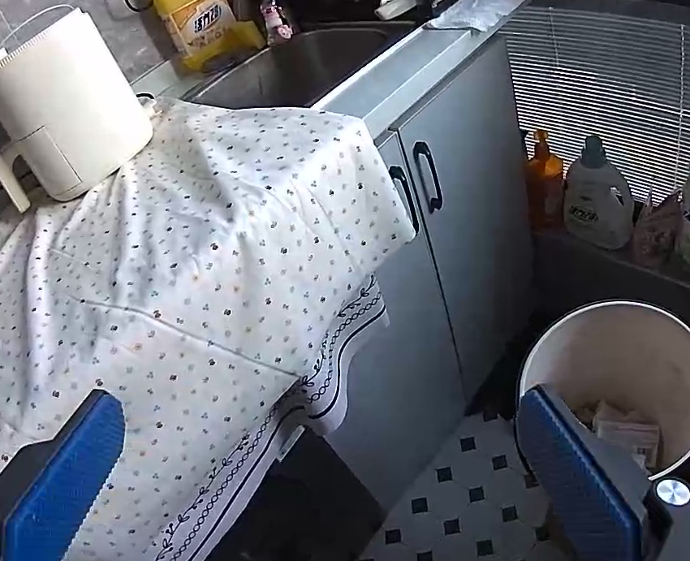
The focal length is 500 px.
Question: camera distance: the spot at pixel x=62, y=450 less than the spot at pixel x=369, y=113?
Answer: yes

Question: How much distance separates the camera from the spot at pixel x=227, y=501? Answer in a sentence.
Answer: From the lens, the spot at pixel x=227, y=501 is about 595 mm away.

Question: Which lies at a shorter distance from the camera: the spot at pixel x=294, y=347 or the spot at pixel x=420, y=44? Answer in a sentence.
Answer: The spot at pixel x=294, y=347 and the spot at pixel x=420, y=44 differ in depth, and the closer of them is the spot at pixel x=294, y=347.

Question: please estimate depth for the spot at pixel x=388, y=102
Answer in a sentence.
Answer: The distance between the camera and the spot at pixel x=388, y=102 comes out to 594 mm.

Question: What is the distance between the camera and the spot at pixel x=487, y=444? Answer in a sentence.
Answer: Looking through the camera, the spot at pixel x=487, y=444 is about 1180 mm away.

